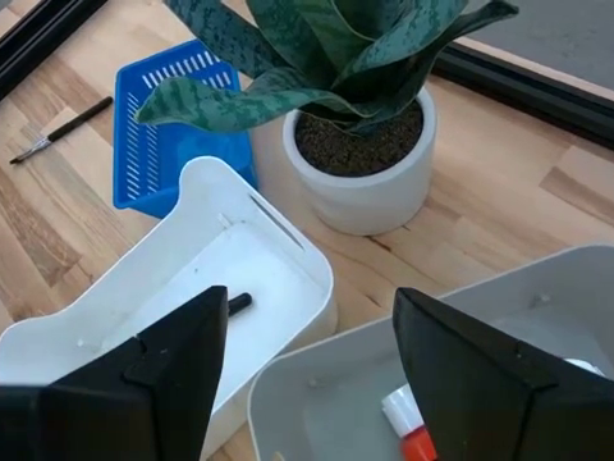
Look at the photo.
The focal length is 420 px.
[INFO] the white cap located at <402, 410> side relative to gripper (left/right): Right.
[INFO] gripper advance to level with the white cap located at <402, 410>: 0.083 m.
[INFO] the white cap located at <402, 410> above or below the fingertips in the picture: Below.
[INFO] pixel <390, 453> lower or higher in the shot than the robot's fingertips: Lower.
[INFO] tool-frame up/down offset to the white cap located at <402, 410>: Down 0.115 m.
